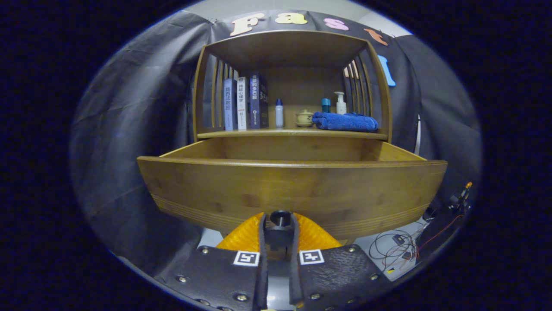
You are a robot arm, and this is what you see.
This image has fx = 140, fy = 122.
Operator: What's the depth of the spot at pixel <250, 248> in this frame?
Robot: Roughly 3.1 inches
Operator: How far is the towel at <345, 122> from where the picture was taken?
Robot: Roughly 13.5 inches
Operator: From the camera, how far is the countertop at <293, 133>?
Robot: Roughly 12.9 inches
